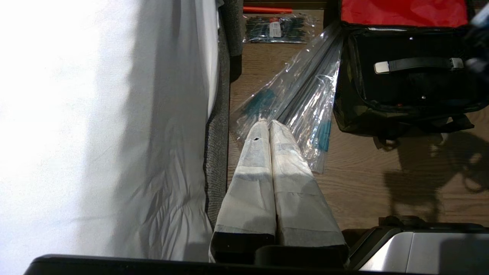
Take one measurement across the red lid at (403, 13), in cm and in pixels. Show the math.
True size ≈ 30.2 cm
Edge pixels: (341, 13), (467, 13)
Size in the image = 467 - 341 = 126 px
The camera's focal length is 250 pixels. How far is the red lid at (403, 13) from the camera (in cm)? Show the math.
Distance = focal length × true size / size in the image = 250 × 30.2 / 126 = 59.9 cm
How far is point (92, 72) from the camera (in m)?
0.175
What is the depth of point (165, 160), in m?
0.230
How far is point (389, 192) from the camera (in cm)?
66.9
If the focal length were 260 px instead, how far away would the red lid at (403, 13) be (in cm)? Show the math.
Distance = focal length × true size / size in the image = 260 × 30.2 / 126 = 62.3 cm
